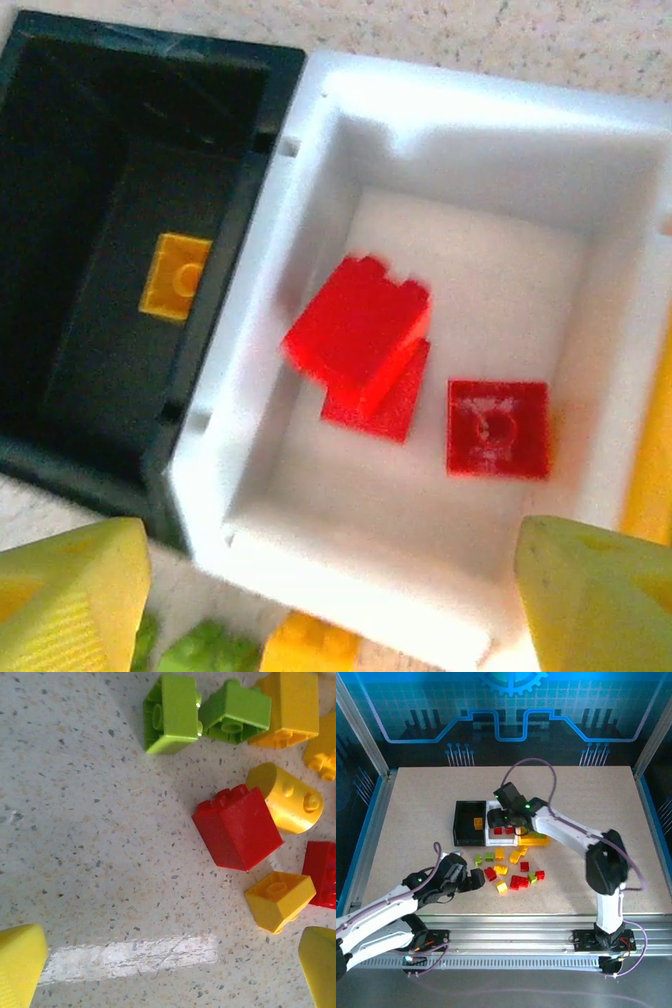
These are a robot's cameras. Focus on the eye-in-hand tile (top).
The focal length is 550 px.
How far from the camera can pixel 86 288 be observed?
10.38 inches

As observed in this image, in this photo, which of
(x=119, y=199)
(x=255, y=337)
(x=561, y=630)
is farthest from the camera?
(x=119, y=199)

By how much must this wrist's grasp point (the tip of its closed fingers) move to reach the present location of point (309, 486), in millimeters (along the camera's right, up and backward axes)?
(-11, -27, -136)

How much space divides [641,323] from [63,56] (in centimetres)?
22.2

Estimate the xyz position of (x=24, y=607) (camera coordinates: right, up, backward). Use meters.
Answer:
(-0.036, -0.031, -0.061)

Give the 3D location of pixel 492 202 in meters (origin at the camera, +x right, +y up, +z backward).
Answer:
(0.063, 0.054, -0.222)

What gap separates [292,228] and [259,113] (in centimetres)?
3.9

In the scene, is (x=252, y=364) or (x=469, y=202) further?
(x=469, y=202)

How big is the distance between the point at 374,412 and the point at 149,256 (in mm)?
139

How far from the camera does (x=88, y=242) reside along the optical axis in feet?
0.86

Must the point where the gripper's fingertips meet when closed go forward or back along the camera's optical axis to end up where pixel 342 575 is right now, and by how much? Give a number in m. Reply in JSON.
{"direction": "forward", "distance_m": 0.088}

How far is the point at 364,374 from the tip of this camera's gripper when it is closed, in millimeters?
80

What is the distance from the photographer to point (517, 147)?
17.7 cm

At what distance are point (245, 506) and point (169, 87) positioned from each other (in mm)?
162

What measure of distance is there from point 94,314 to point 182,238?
0.264 feet

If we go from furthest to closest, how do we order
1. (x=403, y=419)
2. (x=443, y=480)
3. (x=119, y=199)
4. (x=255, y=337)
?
(x=119, y=199)
(x=443, y=480)
(x=403, y=419)
(x=255, y=337)

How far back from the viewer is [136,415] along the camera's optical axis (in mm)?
248

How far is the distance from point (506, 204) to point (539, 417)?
90mm

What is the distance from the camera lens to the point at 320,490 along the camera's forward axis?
22.7cm

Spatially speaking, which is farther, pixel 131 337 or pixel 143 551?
pixel 131 337

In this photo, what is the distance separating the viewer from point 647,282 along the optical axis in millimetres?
146

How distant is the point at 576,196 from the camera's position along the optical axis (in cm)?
19.5

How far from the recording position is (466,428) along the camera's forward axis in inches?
7.17

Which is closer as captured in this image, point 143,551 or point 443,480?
point 143,551

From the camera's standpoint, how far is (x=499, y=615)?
0.574ft

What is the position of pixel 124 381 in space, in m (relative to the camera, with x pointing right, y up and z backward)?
(-0.098, -0.021, -0.252)

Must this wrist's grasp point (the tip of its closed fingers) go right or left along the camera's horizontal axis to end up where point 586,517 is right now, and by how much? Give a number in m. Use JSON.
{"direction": "right", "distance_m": 0.065}
